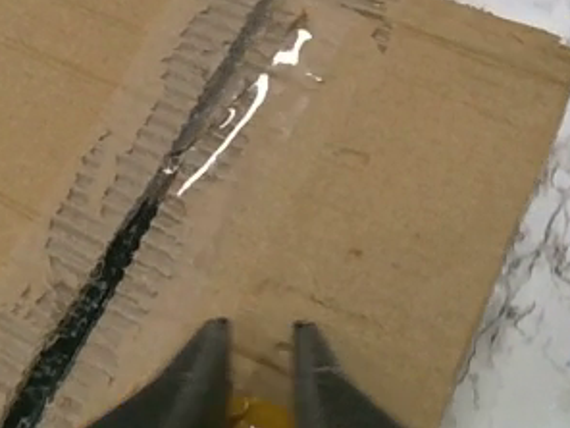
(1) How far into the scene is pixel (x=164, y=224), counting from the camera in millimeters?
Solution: It's 170 millimeters away.
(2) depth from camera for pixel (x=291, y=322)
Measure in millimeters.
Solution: Estimated at 158 millimeters.
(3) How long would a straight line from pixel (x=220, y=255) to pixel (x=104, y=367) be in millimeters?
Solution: About 34 millimeters.
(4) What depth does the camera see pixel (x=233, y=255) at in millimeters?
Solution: 165 millimeters or so.
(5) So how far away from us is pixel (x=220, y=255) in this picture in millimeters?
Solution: Close to 166 millimeters.
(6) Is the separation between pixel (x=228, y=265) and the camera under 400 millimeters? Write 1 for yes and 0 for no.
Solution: 1
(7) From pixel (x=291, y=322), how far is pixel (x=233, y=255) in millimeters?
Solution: 20 millimeters
